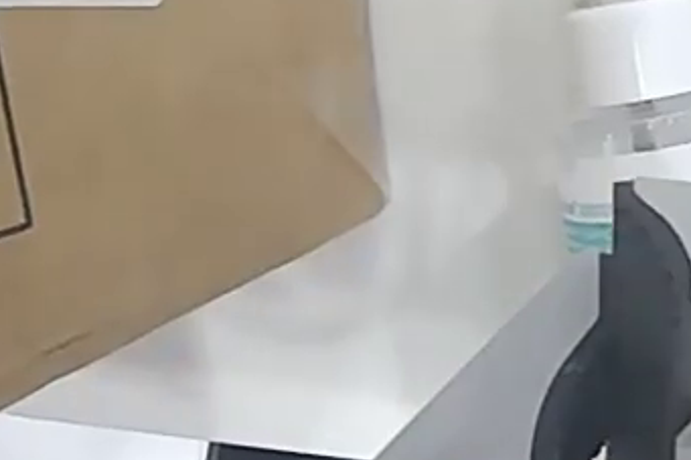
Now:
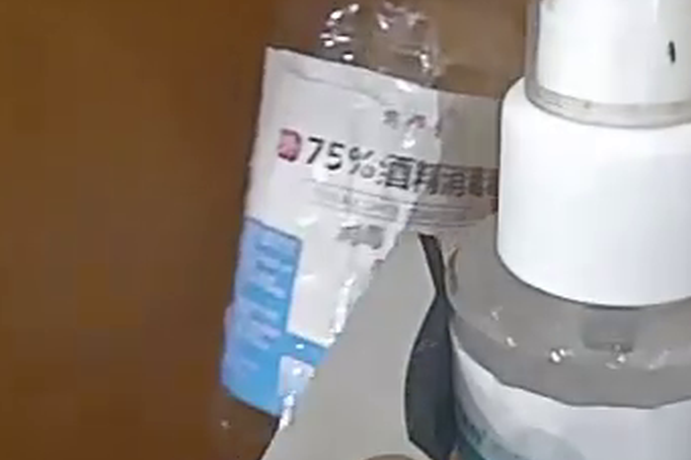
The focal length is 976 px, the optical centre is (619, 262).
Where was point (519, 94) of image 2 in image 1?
moved
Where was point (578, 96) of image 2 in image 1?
moved
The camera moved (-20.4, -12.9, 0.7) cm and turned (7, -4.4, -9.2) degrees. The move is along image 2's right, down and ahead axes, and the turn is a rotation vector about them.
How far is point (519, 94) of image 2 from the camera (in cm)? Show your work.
In image 1: it moved, so can't triangulate
Depth by eye ≈ 10.2 cm
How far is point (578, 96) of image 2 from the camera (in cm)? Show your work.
In image 1: it moved, so can't triangulate
Depth by eye ≈ 9.5 cm
